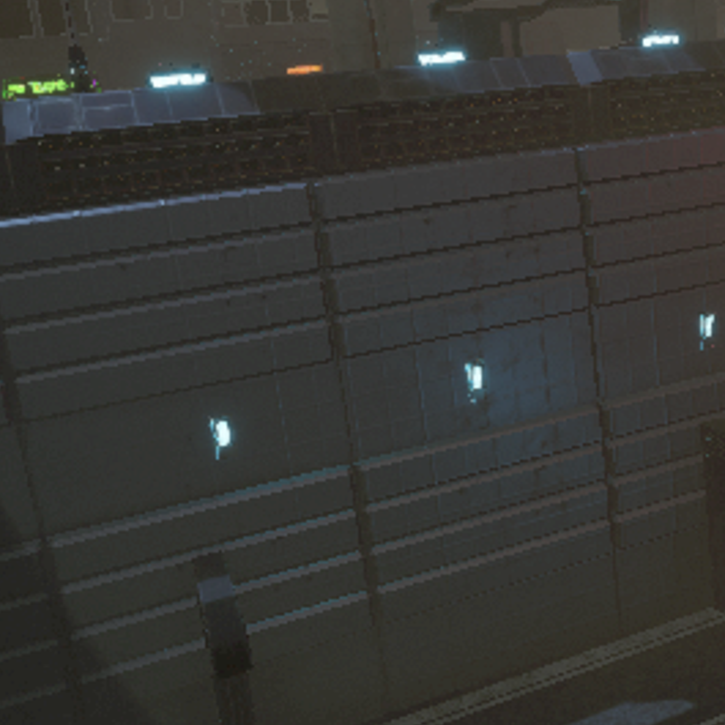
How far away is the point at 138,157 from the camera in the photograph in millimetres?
17180

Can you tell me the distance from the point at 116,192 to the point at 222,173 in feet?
7.03

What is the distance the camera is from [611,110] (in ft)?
63.2

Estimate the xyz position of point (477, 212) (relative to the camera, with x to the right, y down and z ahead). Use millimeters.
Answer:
(2516, -3253, 18320)

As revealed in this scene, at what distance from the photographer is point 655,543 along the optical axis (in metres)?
21.3

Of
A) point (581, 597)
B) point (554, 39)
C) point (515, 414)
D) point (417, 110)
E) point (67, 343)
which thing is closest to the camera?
point (67, 343)

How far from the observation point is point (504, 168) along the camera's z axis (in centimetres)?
1829

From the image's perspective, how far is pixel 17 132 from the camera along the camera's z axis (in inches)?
657

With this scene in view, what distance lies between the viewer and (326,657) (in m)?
19.6

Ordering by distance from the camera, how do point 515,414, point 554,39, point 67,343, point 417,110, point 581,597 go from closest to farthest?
point 67,343
point 417,110
point 515,414
point 581,597
point 554,39

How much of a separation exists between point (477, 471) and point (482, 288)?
408 cm

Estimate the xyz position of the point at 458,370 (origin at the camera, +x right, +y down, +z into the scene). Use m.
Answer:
(2.18, 0.12, 19.12)

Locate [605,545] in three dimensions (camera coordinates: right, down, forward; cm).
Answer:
(590, 432, 2070)

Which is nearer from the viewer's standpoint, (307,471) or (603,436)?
(307,471)

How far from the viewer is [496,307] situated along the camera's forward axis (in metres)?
18.8

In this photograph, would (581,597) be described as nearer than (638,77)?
No

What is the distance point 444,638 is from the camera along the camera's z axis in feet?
66.4

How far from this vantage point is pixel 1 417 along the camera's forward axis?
55.0ft

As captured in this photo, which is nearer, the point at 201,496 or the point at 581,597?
the point at 201,496

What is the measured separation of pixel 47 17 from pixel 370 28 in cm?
923

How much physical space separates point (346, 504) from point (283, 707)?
4582 mm

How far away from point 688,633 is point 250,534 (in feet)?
35.9

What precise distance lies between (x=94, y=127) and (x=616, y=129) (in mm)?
11180
